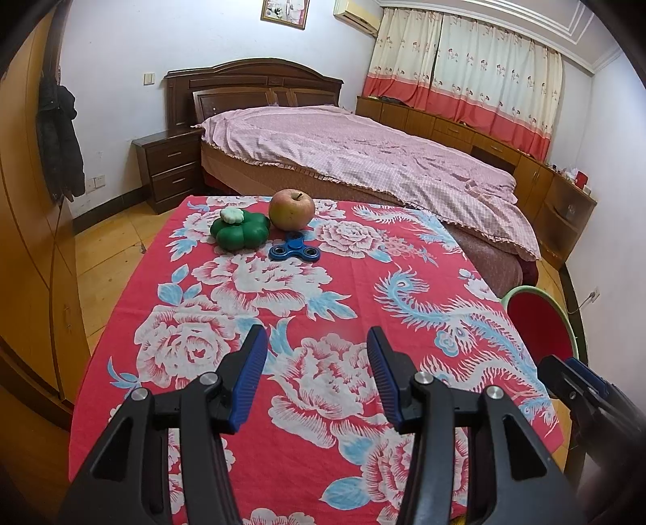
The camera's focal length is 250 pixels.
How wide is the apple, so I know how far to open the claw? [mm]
About 72mm.
